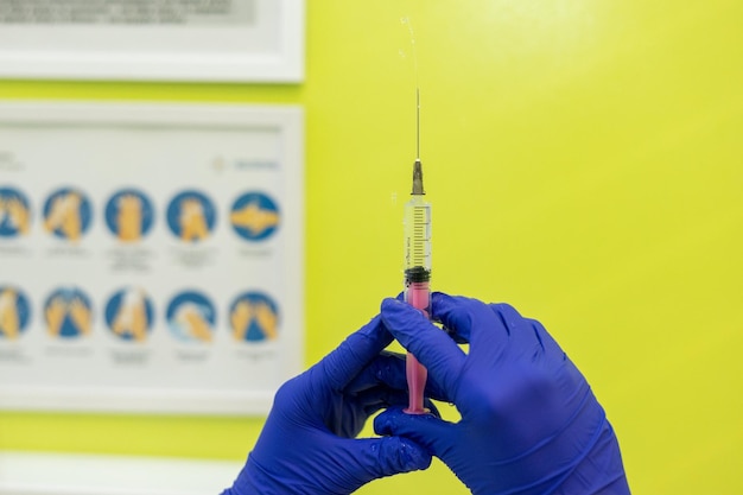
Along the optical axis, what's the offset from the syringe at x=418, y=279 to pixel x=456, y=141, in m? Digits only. 0.065
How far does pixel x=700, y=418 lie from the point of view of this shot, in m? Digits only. 0.498
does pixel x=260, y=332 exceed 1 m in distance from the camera no
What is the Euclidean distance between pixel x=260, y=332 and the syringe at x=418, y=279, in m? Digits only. 0.122
